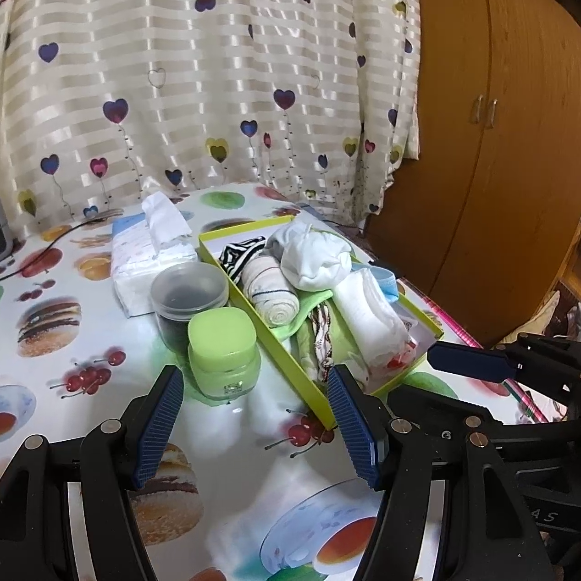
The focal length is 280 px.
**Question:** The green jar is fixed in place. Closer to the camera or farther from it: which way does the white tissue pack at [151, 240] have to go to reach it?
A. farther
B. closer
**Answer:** B

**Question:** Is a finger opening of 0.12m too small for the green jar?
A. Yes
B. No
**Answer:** B

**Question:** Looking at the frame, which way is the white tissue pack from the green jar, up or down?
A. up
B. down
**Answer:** A

